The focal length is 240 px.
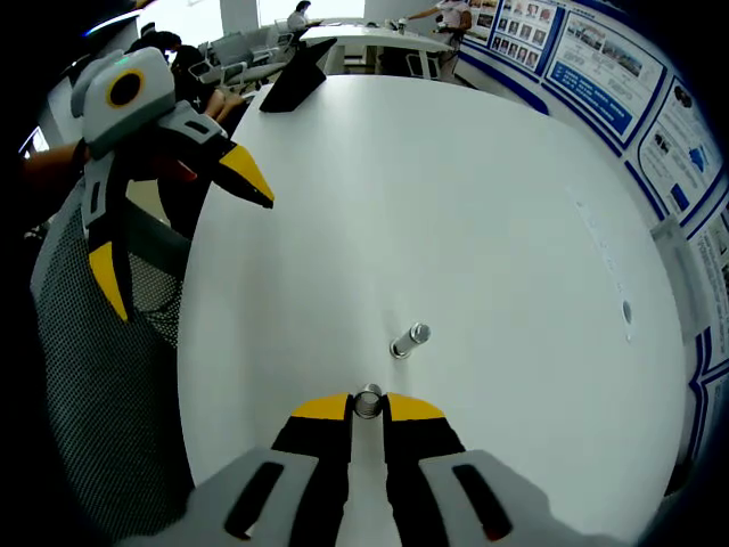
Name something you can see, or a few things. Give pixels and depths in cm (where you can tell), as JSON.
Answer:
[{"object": "mesh chair", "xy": [104, 377]}, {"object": "spring", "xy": [367, 401], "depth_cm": 11.5}]

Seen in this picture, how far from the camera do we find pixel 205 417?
138mm

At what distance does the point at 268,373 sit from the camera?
0.531 feet

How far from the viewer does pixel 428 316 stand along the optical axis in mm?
191

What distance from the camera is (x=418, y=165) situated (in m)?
0.272

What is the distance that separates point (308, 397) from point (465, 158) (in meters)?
0.344

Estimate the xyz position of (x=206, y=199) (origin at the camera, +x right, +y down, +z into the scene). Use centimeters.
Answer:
(-19.6, -9.8, 23.1)

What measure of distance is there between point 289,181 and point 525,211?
0.976 feet

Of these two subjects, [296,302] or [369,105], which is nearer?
[296,302]

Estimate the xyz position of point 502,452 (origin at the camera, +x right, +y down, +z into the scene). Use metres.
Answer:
(0.114, 0.147, 0.141)

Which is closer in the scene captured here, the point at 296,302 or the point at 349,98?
the point at 296,302

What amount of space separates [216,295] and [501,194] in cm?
34.5

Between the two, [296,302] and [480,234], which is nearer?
[296,302]

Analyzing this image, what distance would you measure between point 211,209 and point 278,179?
0.087 metres

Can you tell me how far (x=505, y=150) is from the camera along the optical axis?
32.2cm

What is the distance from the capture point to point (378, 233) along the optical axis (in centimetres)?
22.2

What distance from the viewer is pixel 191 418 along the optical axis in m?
0.135

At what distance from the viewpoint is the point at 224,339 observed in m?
0.169
